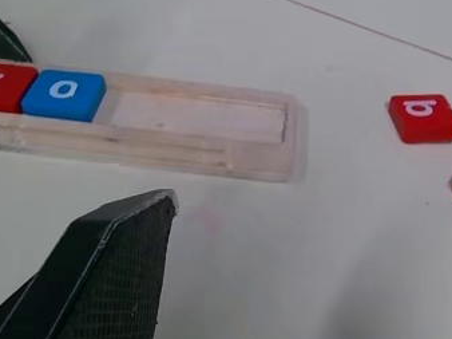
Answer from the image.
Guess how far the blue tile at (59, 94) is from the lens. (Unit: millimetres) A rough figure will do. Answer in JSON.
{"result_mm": 251}
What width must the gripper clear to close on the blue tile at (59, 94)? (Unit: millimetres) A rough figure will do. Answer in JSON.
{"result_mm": 34}
